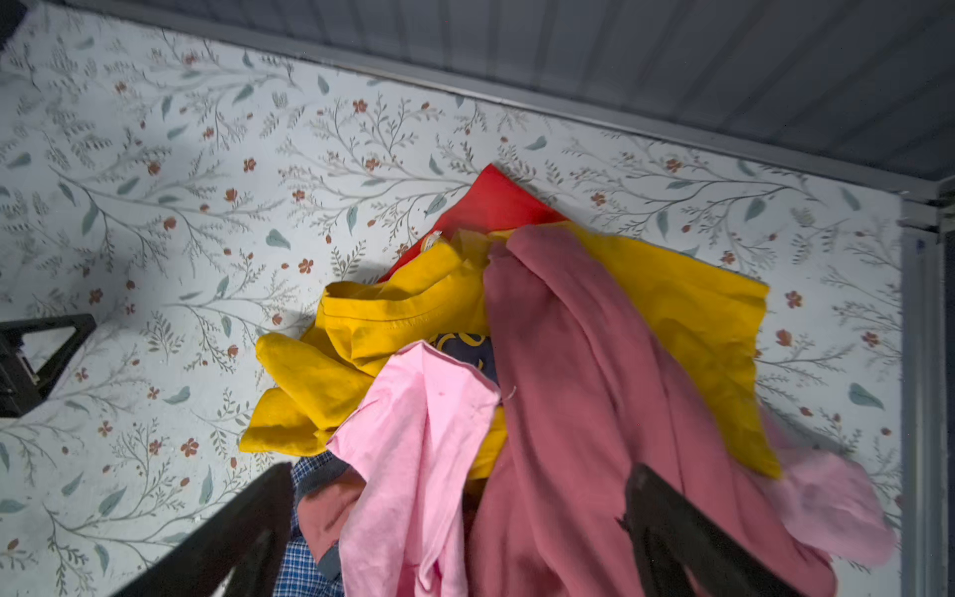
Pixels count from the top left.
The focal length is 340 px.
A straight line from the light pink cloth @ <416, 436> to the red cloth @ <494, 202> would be 23.8 cm long.
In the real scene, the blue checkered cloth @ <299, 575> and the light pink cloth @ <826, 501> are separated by 42.8 cm, point to point.
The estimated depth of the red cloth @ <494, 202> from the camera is 36.2 cm.
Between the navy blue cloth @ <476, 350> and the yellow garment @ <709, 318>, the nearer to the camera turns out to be the navy blue cloth.
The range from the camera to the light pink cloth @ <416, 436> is 21.6 cm.
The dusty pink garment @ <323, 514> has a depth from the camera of 26.3 cm.
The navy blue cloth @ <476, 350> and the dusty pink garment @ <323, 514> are 17.1 cm apart.
